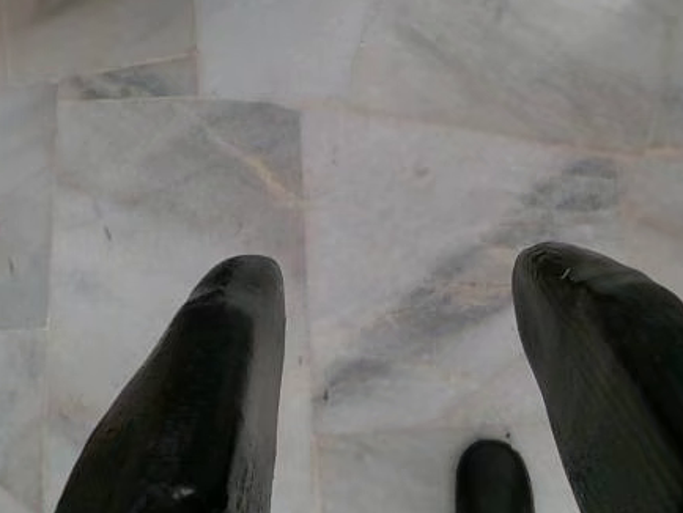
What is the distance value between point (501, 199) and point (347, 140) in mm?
179

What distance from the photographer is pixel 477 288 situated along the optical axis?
0.650 metres

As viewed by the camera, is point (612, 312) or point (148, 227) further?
point (148, 227)

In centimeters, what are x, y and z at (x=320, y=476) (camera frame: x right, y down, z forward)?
(-2.2, 22.5, 65.8)

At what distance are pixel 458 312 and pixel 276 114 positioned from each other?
30.5 cm

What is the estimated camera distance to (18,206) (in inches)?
31.78

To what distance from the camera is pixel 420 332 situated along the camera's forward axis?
65.6cm

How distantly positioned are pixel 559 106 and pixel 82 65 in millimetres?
592

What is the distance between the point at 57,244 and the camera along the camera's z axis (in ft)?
2.569

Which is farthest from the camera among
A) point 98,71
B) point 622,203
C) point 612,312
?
point 98,71

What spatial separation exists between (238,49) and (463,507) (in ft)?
1.849

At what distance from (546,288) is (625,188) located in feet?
1.993

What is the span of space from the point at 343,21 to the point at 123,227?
0.357 metres

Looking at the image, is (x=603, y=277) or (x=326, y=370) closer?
(x=603, y=277)

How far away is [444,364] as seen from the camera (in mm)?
646

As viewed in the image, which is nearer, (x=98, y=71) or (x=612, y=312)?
(x=612, y=312)

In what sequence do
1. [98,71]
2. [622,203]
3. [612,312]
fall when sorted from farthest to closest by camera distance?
[98,71]
[622,203]
[612,312]

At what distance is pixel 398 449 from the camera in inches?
25.37

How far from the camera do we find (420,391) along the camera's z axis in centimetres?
64.8

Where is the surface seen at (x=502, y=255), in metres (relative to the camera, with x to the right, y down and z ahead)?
(0.163, 0.000, 0.650)

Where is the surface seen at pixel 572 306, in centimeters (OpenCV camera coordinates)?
(2.8, 0.6, 7.8)

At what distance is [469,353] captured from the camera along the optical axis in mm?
642

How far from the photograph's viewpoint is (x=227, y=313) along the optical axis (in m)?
0.070
